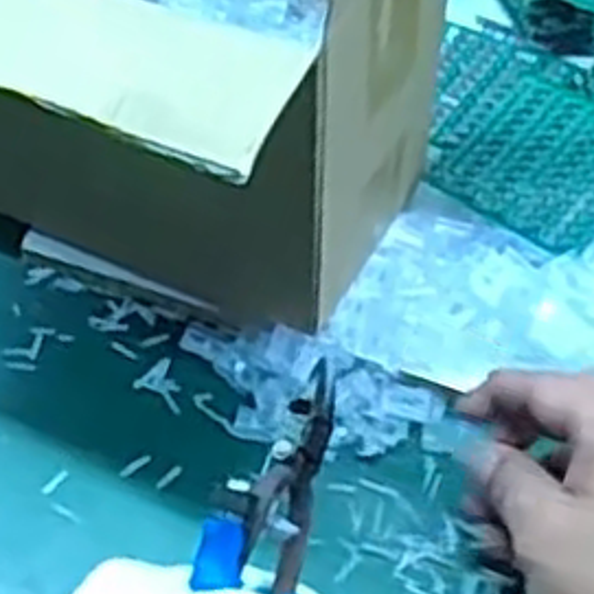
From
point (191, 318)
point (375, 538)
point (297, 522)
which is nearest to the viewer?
point (297, 522)

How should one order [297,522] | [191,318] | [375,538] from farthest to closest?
[191,318], [375,538], [297,522]

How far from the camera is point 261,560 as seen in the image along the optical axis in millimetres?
503

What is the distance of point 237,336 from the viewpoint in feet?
2.133

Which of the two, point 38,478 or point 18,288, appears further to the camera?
point 18,288

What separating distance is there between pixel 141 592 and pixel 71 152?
273mm

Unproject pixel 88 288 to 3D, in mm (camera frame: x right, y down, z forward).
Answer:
(-103, -4, 675)

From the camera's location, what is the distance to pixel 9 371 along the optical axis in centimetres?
64.8

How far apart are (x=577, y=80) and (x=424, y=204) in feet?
0.345

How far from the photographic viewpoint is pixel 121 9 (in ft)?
1.998

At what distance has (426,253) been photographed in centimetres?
65.6

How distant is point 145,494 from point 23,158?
0.186 metres

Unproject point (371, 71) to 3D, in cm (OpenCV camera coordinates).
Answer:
(3.1, -9.3, 56.8)

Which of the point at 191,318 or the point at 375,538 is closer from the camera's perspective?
the point at 375,538

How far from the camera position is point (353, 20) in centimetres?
53.1

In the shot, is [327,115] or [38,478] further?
[38,478]

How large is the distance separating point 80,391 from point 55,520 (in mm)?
69

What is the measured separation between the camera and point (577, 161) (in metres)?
0.665

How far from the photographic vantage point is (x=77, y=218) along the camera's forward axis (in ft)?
2.262

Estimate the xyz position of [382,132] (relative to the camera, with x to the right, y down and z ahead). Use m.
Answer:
(0.037, -0.072, 0.607)

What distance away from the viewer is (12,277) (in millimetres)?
680

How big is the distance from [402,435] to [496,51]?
0.745ft
